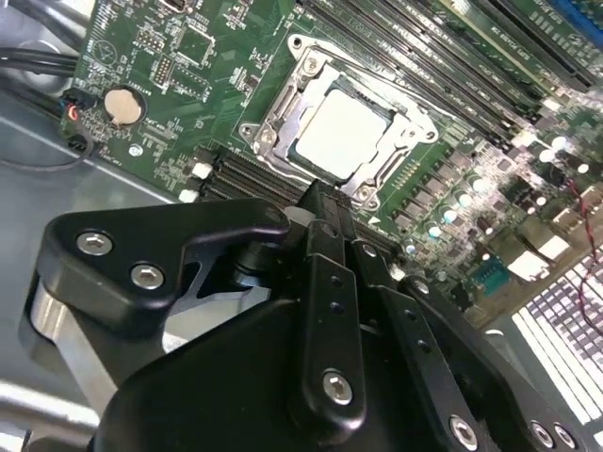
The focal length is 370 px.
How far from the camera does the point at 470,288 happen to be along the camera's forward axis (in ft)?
0.945

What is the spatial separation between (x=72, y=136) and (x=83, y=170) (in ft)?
0.075

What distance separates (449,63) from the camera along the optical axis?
203 millimetres

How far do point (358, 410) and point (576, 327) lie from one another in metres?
0.217

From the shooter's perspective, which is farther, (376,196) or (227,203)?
(376,196)

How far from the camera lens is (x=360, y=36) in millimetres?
196

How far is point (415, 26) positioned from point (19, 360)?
224 millimetres

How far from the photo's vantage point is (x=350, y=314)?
0.085 metres

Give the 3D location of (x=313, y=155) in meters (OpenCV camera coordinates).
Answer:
(0.008, -0.040, 0.224)

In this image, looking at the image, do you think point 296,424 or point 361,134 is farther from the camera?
point 361,134

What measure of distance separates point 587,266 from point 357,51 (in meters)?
0.189

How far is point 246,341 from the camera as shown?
74 millimetres

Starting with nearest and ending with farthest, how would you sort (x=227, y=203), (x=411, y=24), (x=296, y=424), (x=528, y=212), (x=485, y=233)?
1. (x=296, y=424)
2. (x=227, y=203)
3. (x=411, y=24)
4. (x=528, y=212)
5. (x=485, y=233)

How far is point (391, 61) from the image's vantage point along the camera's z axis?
20.3cm

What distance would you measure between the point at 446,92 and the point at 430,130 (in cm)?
2.3

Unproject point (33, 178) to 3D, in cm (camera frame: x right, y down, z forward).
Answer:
(-14.0, -2.4, 19.3)

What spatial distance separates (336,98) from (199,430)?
185 mm

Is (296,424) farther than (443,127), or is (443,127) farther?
(443,127)

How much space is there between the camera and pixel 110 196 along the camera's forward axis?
0.710ft

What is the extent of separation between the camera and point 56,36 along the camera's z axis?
209mm

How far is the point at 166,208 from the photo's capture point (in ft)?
0.306

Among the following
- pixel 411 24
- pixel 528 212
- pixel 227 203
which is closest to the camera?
pixel 227 203

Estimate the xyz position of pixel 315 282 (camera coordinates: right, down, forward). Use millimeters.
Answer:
(4, 14, 90)
